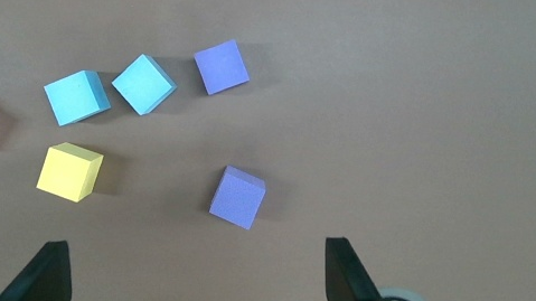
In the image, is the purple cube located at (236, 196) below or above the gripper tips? Above.
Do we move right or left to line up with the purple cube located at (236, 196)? Right.
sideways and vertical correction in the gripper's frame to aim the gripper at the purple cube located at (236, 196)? 28 millimetres to the right; 136 millimetres down.
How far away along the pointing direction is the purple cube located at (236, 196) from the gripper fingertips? 415 millimetres.
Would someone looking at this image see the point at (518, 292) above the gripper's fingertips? No.
